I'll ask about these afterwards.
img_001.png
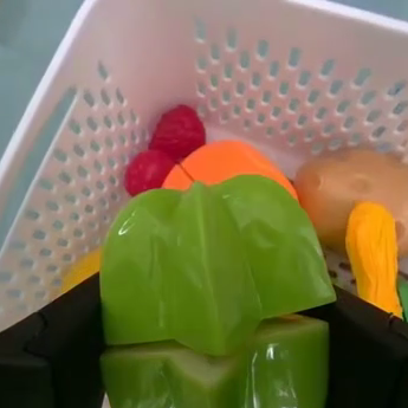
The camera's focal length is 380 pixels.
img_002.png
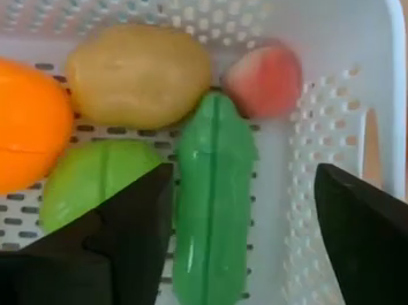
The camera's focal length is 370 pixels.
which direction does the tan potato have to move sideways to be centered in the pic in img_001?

left

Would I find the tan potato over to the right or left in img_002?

left

